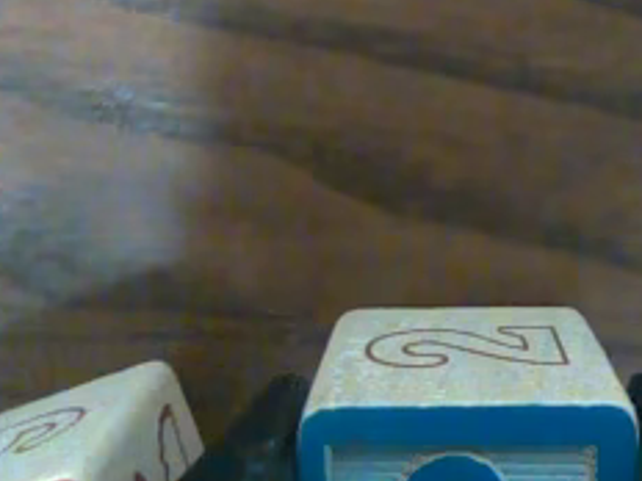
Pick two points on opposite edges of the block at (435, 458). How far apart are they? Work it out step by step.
True size ~ 2.9 cm
Endpoints: (300, 458), (637, 458)
Apparent size = 637 - 300 = 337 px
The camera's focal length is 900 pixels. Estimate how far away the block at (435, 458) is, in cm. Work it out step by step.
Distance = focal length * true size / apparent size = 900 * 2.9 / 337 = 7.7 cm
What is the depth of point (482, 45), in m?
0.106
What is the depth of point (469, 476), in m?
0.076
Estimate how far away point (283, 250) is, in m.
0.105
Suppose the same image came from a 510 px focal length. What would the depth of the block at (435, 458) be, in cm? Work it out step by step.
Distance = focal length * true size / apparent size = 510 * 2.9 / 337 = 4.4 cm
